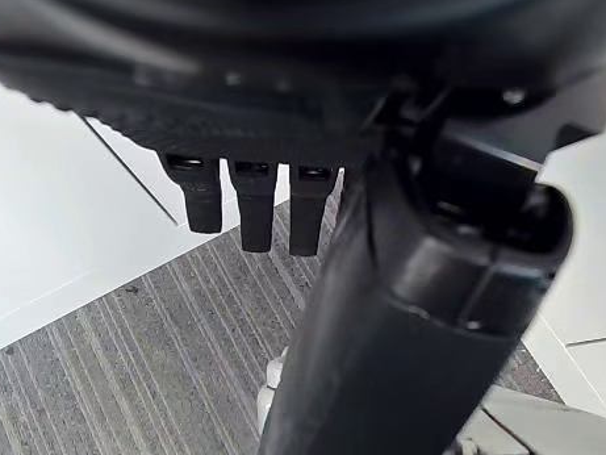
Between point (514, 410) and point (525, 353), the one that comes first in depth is point (514, 410).
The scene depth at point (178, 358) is 27.1in.
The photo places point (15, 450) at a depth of 25.4in.
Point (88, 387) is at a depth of 26.5in.
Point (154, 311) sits 28.1in from the camera.
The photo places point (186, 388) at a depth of 26.5in.
